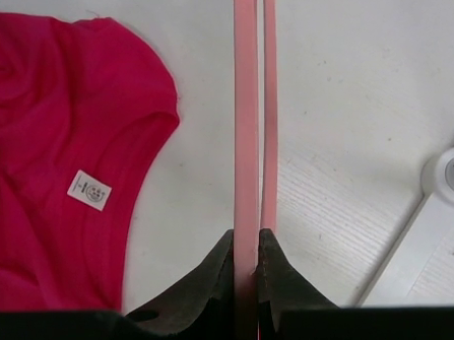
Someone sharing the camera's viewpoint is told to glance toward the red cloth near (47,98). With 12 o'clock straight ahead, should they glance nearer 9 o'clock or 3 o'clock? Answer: 9 o'clock
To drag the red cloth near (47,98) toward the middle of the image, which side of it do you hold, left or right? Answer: right
